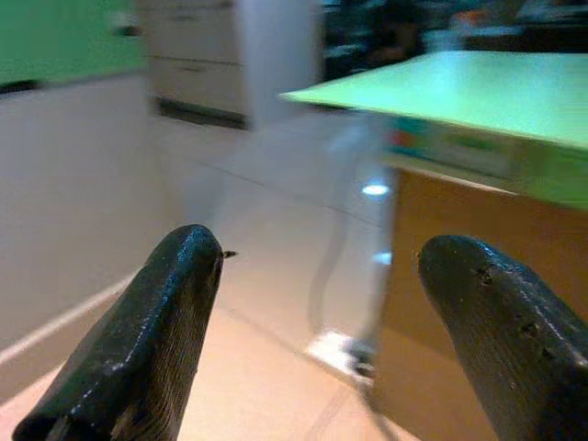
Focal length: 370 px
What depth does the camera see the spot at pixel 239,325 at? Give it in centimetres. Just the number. 95.6
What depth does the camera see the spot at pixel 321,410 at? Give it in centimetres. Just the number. 77.3
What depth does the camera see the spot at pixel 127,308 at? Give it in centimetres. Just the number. 6.4
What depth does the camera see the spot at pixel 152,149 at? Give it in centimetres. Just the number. 88.9
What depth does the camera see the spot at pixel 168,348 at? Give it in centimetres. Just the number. 6.3
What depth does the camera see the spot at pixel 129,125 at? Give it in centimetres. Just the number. 84.5
